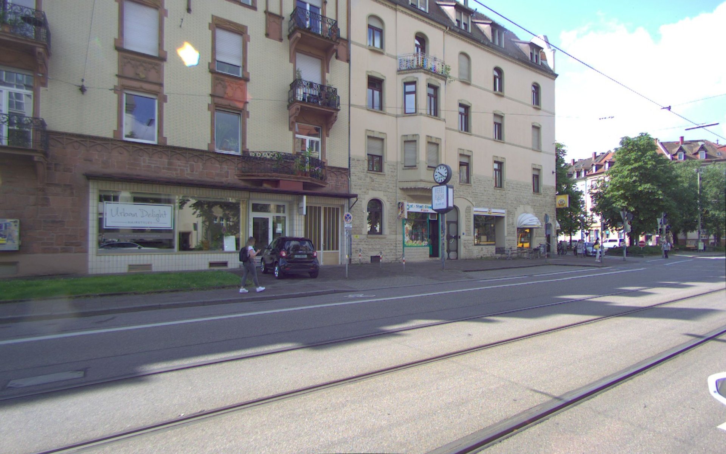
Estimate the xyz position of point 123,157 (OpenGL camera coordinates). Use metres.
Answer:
(-9.54, 2.73, -14.69)

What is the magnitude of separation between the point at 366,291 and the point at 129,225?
33.4 ft

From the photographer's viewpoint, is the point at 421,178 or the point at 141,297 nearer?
the point at 141,297

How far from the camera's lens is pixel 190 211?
69.2 ft

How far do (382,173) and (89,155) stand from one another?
45.5 ft

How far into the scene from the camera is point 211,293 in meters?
10.3

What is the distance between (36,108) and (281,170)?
920 cm

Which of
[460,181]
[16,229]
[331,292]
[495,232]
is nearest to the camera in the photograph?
[331,292]

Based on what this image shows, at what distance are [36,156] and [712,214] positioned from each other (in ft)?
230

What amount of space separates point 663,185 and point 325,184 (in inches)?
1677

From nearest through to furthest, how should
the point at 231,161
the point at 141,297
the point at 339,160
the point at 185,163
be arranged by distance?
the point at 141,297, the point at 185,163, the point at 231,161, the point at 339,160

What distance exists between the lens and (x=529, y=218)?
28.9m

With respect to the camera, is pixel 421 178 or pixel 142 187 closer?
pixel 142 187

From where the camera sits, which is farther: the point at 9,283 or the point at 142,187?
the point at 142,187

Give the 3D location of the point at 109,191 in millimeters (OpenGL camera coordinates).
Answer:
(-10323, 1486, -14984)

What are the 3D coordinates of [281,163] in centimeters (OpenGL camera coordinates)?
(-416, 314, -1830)

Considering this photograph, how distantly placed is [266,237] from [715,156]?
8694 centimetres

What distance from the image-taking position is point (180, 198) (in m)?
17.5

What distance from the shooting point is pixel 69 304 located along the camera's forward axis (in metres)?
8.42

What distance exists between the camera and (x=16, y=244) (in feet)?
41.9

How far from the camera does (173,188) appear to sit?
15.6 metres

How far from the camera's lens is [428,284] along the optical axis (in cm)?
1323

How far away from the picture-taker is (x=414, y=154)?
72.7 ft
